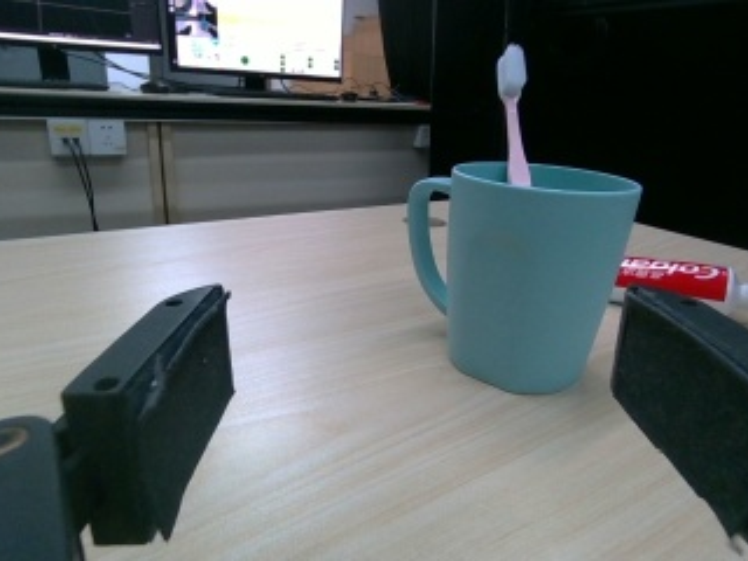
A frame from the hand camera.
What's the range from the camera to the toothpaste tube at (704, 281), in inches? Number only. 13
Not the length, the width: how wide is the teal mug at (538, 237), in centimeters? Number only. 11
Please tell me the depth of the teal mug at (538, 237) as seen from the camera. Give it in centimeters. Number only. 21
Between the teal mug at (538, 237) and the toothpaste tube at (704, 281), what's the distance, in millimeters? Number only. 190
